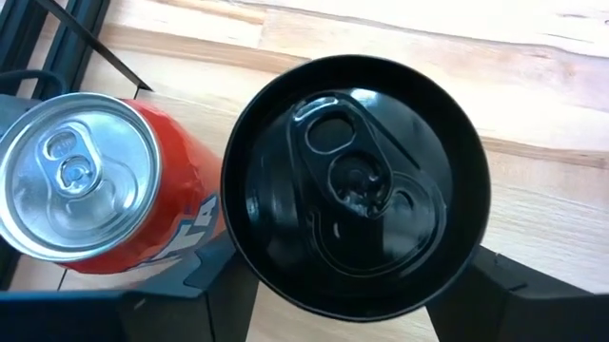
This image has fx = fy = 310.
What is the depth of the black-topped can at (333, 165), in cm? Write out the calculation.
True size: about 7.2 cm
Endpoints: (260, 92), (450, 282)
Size in the image = sqrt((450 - 260)^2 + (282 - 92)^2) = 269 px
Distance = focal length * true size / size in the image = 310 * 7.2 / 269 = 8.3 cm
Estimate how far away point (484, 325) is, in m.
0.065
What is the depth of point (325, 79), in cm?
9.3
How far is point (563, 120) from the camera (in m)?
0.274
